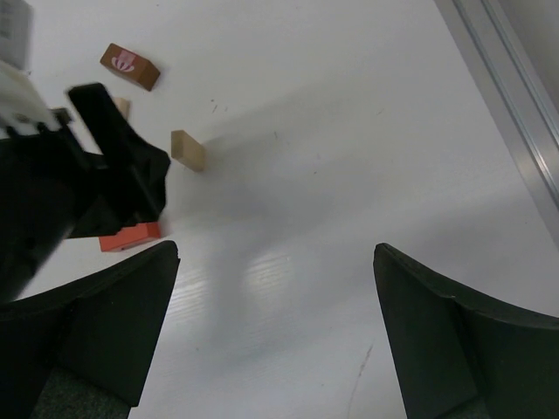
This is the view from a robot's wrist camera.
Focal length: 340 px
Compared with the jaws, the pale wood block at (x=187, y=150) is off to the left.
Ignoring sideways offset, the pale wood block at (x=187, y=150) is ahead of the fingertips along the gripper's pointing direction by 20 centimetres.
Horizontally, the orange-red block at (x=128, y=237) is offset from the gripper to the left.
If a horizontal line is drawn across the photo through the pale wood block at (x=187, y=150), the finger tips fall below it.
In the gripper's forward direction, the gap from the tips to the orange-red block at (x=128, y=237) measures 13 centimetres.
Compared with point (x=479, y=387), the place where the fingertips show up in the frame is higher.
